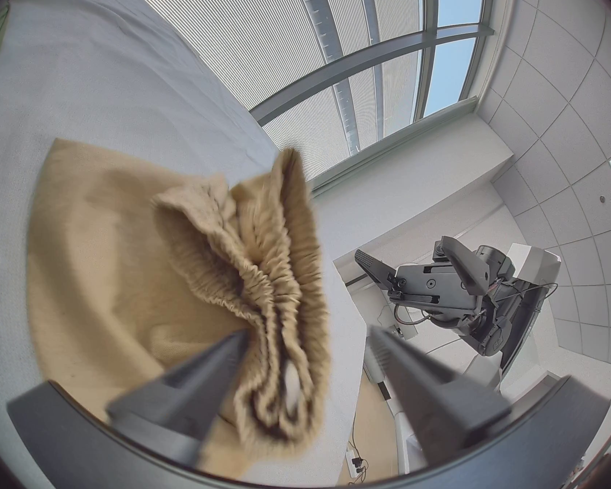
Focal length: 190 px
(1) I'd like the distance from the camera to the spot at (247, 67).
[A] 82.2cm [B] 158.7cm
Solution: [A] 82.2cm
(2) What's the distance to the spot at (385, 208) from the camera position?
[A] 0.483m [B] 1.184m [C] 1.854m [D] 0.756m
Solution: [C] 1.854m
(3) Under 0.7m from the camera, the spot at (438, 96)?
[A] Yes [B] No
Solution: [B] No
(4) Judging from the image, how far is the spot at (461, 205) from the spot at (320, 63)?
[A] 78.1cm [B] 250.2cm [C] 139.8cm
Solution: [B] 250.2cm
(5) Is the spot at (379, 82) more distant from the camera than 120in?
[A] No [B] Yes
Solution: [A] No
